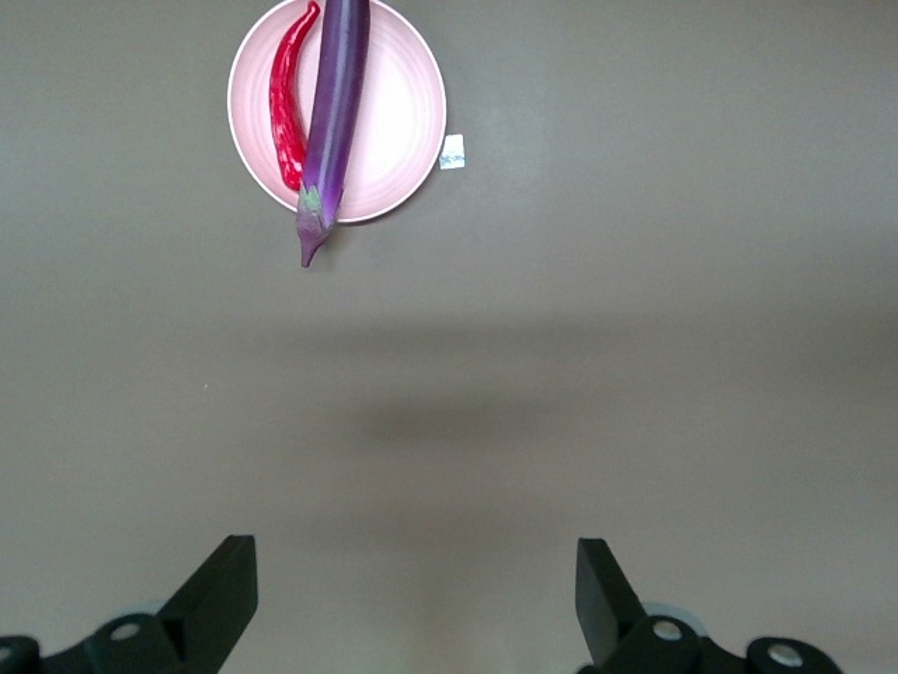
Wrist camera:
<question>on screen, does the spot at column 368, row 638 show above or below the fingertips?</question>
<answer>The spot at column 368, row 638 appears below the fingertips in the frame.</answer>
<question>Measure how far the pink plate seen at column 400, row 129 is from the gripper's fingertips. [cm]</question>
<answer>43.6 cm.</answer>
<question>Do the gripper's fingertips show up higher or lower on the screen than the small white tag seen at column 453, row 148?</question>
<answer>The gripper's fingertips are lower in the photo.</answer>
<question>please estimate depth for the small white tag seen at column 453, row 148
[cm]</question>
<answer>Close to 52.0 cm.</answer>
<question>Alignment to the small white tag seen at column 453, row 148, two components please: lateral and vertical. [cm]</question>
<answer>That's 1.0 cm to the right and 21.7 cm up.</answer>
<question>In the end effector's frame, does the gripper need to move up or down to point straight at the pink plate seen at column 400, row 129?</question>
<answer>For pointing at the pink plate seen at column 400, row 129, the required vertical shift in the gripper's own frame is up.</answer>
